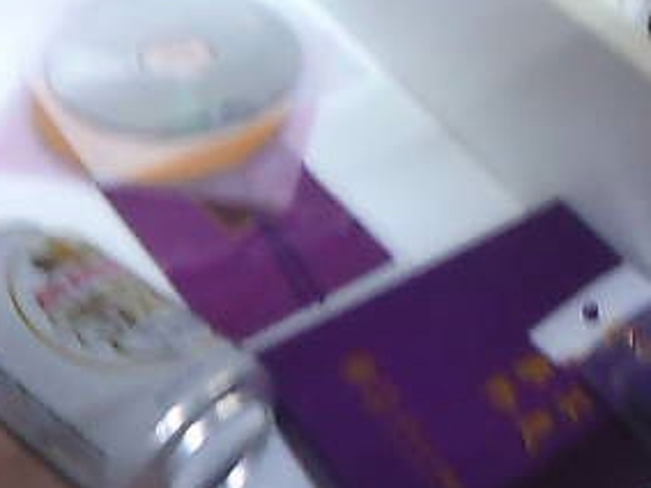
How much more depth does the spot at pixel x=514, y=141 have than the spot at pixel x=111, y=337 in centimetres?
10.4
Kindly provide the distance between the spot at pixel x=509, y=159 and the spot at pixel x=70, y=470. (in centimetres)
22.4
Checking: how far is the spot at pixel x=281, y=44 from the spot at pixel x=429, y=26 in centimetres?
9.4
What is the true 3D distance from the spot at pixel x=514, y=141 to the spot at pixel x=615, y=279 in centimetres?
8.4
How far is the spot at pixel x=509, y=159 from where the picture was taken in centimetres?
45.7
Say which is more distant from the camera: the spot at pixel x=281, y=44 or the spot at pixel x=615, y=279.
spot at pixel x=281, y=44
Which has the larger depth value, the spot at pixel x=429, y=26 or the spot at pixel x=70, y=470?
spot at pixel x=429, y=26
